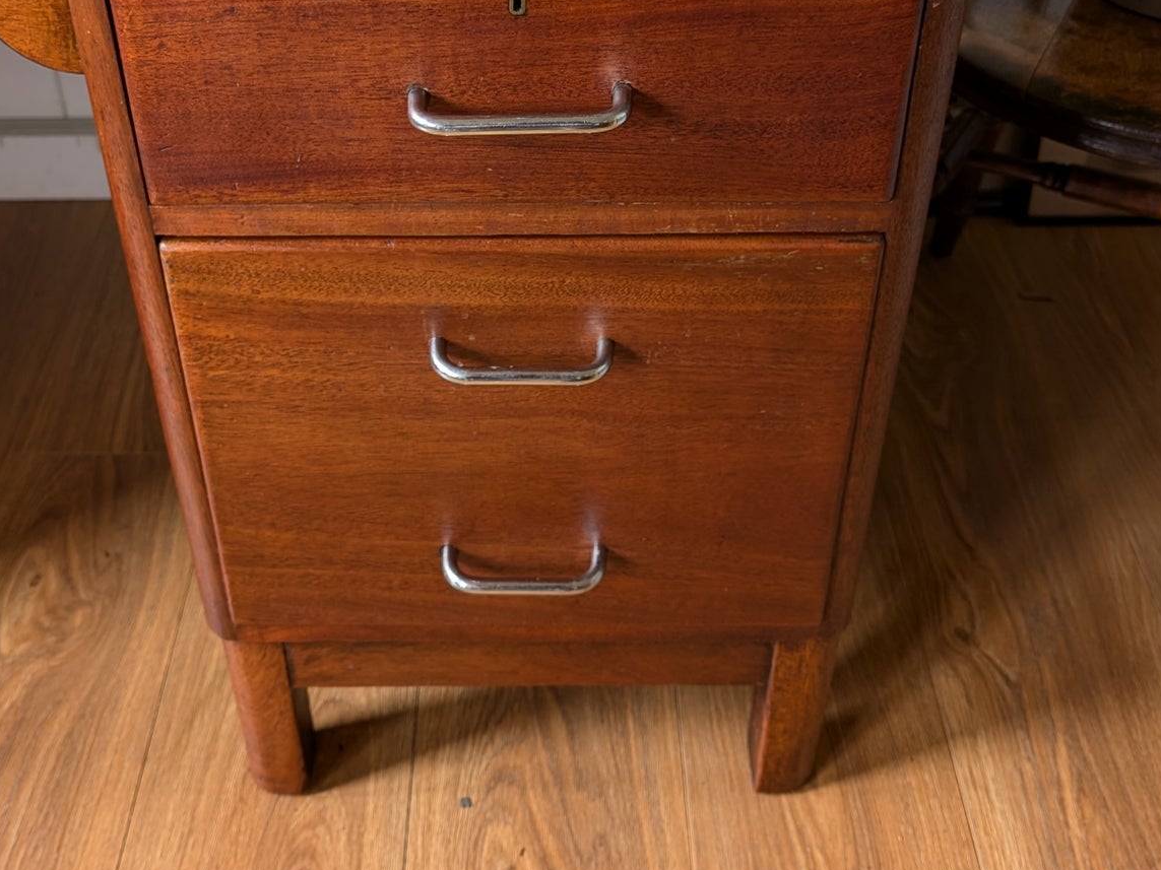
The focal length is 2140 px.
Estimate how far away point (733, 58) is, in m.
1.037
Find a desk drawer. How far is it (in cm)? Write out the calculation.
Position in the image: (521, 49)
Opposite edges: (127, 72), (908, 66)
Span in pixels = sqrt((908 - 127)**2 + (72 - 66)**2) = 781 px
Real span ~ 37.9 cm
Distance from the camera = focal length * real span / span in pixels = 2140 * 37.9 / 781 = 103.8 cm
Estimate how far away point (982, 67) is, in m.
1.356
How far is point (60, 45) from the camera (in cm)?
109.1
